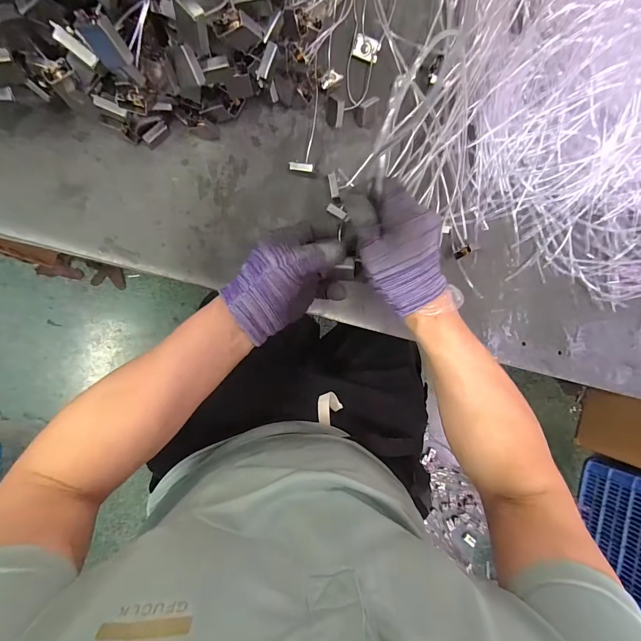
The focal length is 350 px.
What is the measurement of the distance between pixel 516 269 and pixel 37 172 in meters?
0.66

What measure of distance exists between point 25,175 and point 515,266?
0.67m

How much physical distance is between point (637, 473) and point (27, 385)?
199.7 cm

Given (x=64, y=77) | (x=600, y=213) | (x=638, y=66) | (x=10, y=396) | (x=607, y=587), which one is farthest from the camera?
(x=10, y=396)

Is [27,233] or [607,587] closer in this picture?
[607,587]

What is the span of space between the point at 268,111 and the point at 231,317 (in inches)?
13.55

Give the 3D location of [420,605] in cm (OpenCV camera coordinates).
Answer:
(5.8, 16.5, 20.2)

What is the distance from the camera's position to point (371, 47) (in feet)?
1.61

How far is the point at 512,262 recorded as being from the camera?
518mm

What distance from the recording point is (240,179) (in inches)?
18.57

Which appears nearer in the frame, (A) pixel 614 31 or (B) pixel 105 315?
(A) pixel 614 31

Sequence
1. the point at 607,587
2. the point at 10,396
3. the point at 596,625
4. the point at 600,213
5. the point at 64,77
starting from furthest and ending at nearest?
the point at 10,396, the point at 600,213, the point at 64,77, the point at 607,587, the point at 596,625

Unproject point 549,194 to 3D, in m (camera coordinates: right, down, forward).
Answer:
(0.329, -0.181, 0.501)

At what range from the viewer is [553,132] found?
47.5 cm

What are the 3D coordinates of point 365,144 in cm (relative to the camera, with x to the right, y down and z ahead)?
(6.5, -25.3, 50.1)

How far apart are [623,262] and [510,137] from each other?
263 millimetres

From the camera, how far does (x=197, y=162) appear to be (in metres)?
0.47

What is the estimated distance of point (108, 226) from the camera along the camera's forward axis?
442 millimetres

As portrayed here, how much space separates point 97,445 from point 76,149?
1.261ft

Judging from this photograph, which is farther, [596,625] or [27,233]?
[27,233]

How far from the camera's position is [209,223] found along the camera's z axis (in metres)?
0.46

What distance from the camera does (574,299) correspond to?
54.8 cm

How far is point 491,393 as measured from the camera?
0.31 meters
